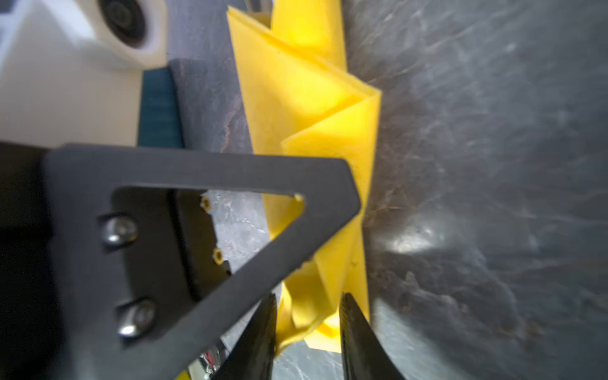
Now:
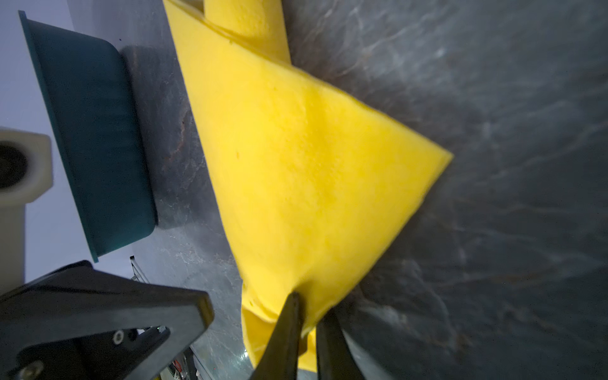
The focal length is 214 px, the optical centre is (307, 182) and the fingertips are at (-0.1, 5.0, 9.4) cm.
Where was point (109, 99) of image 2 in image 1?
[155, 107]
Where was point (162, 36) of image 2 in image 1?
[211, 48]
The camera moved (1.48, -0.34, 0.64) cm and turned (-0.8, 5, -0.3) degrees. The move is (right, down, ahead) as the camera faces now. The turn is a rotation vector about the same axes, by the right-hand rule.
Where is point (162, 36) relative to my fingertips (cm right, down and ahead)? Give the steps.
Same point in image 1: (211, 48)
Lens distortion: small
Corrected for the turn = (211, 48) rotated by (0.8, -5, 0.3) degrees = (187, 37)
Disparity in x = 187 - 162 = 25 px
Pixels from centre = 187 - 307 = -120 px
Depth = (focal length · move right - pixels from centre · move ahead) / disparity = (214 · 1.48 - (-120) · 0.64) / 25 = (316.72 - (-76.8)) / 25 = 393.52 / 25 = 15.7 cm
Right of the camera ≈ -10.7 cm
Down from the camera ≈ -10.0 cm
Offset = (right, down, depth) - fingertips = (-10.7, -10.0, 15.7) - (-0.1, 5.0, 9.4) = (-10.6, -15.0, 6.3) cm
If I closed now, would that point be between the fingertips? no
